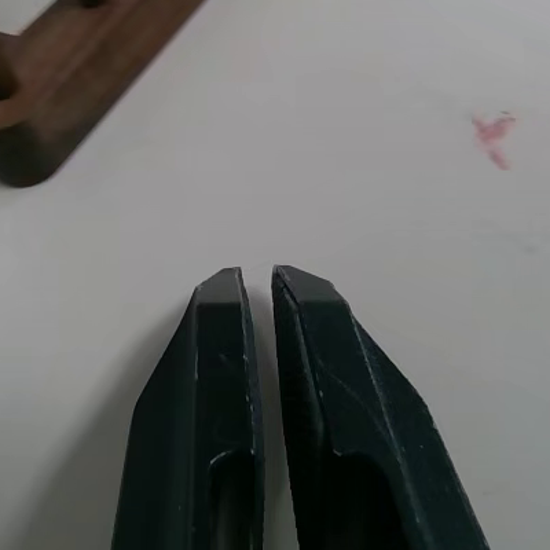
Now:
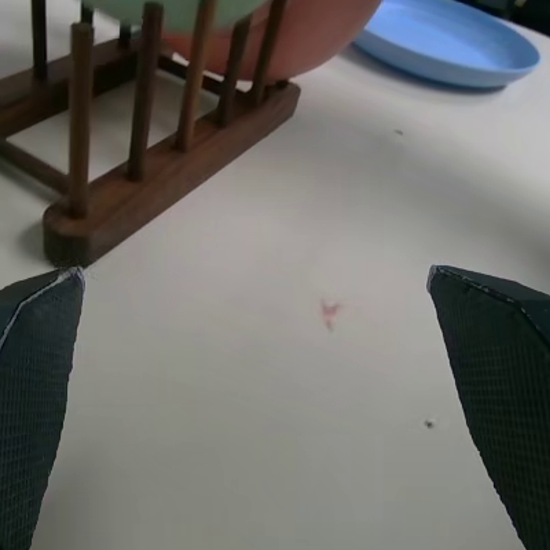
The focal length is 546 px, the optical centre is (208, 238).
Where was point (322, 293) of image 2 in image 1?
[463, 107]
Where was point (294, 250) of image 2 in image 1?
[396, 45]
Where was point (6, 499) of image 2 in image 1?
on the gripper
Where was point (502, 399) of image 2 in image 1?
on the gripper
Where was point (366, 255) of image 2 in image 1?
[529, 16]
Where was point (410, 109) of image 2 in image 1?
out of view
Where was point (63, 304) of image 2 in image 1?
on the gripper
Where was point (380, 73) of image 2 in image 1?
out of view
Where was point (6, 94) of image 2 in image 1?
out of view
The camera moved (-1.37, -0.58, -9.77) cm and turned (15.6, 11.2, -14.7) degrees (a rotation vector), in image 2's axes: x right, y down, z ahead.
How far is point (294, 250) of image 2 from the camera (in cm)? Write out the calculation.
Match in image 1: (396, 45)
Lens distortion: small
Corrected for the turn = (396, 45) rotated by (-15.6, -11.2, 14.7) degrees = (298, 241)
Parallax in y = 241 − 250 = -9 px, too small to triangulate
Depth by eye ≈ 26.1 cm
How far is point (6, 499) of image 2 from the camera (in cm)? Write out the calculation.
Match in image 1: it moves with the camera, so can't triangulate
Depth by eye ≈ 6.6 cm
